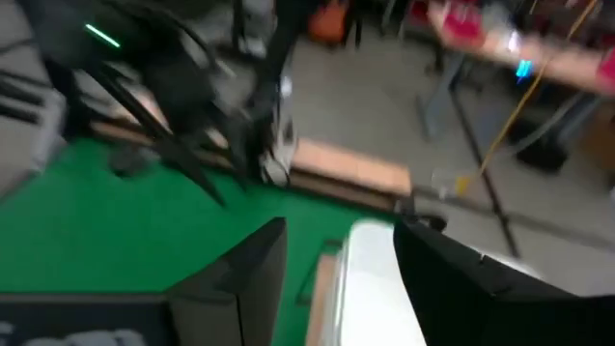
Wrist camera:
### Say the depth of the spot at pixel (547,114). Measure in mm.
2802 millimetres

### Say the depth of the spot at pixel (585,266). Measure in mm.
1835 millimetres

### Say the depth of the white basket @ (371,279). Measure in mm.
359 millimetres

